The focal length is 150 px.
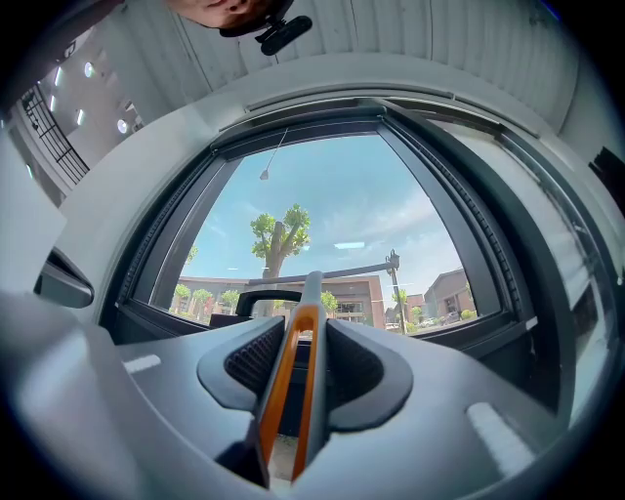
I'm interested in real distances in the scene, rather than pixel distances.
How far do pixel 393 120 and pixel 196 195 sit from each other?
810mm

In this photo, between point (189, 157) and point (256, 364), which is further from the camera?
point (189, 157)

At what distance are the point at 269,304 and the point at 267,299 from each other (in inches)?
0.59

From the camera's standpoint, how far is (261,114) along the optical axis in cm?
58.3

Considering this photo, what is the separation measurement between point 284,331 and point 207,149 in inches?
34.90

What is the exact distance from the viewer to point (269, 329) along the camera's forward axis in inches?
3.19

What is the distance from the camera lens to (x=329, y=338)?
0.09m

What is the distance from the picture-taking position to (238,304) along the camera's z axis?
0.686 feet

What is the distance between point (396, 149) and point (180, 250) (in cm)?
83.3

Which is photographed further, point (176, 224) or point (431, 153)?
point (176, 224)

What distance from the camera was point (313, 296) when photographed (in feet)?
0.39

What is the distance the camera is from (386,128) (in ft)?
1.42

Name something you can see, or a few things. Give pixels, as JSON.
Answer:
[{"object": "blade", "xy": [346, 271]}, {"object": "orange-trimmed handle", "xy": [294, 382]}]

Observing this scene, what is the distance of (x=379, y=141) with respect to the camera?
1.613ft

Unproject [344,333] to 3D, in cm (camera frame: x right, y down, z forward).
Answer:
(2.0, 5.0, 7.6)

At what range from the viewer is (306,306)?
0.360ft

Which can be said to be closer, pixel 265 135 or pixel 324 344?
pixel 324 344

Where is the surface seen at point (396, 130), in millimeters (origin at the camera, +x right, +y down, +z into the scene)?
(293, -388, 371)
